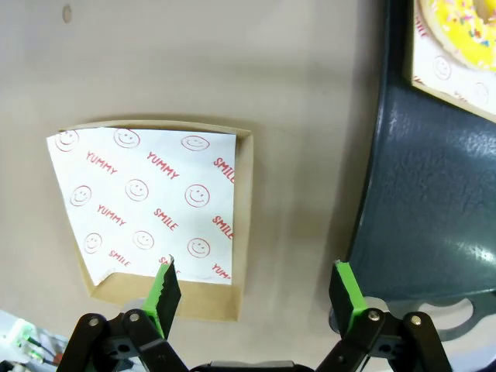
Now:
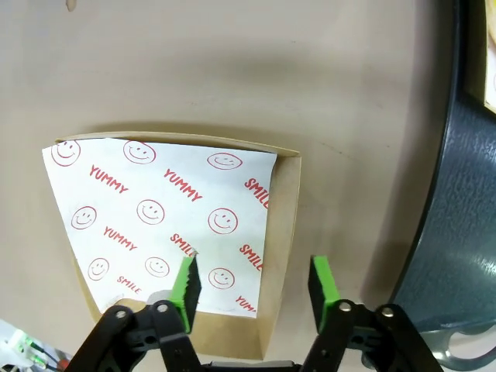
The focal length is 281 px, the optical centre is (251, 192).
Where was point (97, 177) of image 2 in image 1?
[92, 160]
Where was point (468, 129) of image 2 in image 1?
[410, 109]
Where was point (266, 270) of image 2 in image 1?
[236, 238]
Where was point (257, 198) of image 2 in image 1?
[225, 174]
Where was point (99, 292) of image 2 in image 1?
[93, 265]
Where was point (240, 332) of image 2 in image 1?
[217, 298]
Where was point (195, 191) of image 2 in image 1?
[173, 170]
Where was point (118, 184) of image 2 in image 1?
[109, 167]
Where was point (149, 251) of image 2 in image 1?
[136, 225]
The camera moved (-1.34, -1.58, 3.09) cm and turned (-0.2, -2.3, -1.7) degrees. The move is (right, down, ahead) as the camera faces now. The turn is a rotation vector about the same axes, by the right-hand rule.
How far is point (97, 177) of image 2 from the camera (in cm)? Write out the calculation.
In image 1: (92, 160)
Lens distortion: too large to triangulate
Depth by eye ≈ 13.6 cm
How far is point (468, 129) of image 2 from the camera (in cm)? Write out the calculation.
In image 1: (410, 109)
Lens distortion: too large to triangulate
Depth by eye ≈ 13.1 cm
